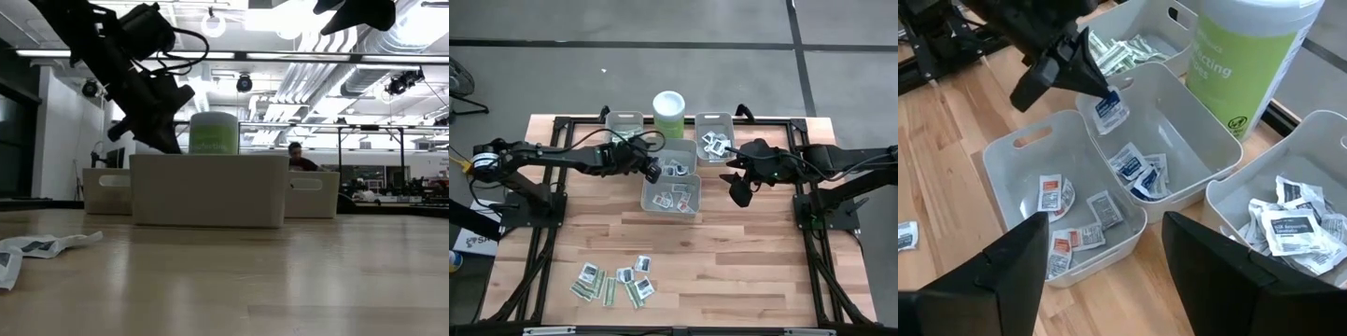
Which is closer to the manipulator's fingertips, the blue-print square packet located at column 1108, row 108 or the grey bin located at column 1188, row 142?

The blue-print square packet.

